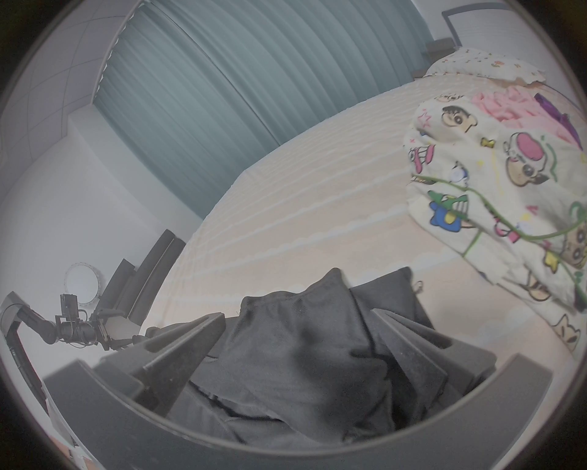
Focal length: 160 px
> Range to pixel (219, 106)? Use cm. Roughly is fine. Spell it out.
One hundred thirteen centimetres
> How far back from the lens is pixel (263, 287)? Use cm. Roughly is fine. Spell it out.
Twenty-two centimetres
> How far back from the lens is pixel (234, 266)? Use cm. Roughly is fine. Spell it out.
Thirty centimetres
